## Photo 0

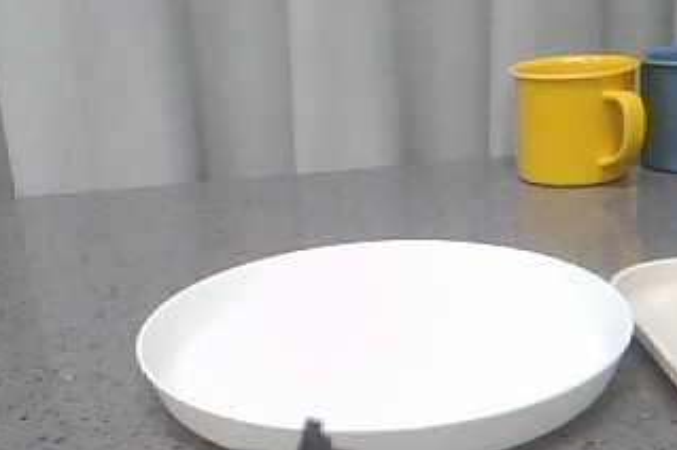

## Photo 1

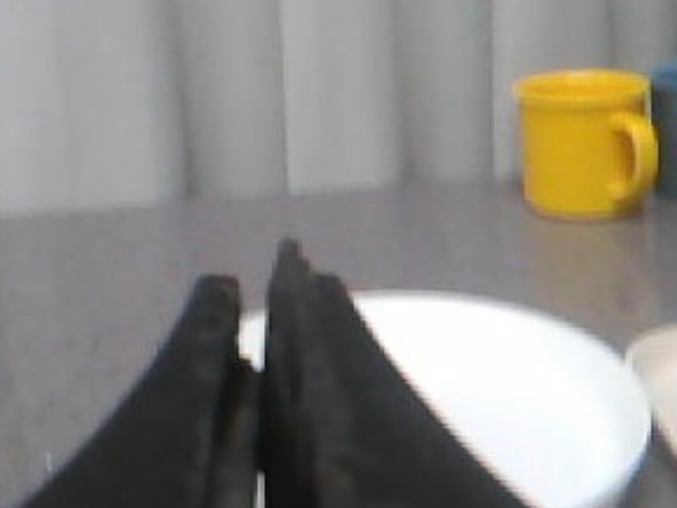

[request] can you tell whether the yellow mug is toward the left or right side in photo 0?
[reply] right
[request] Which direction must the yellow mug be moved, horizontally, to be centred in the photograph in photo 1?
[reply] left
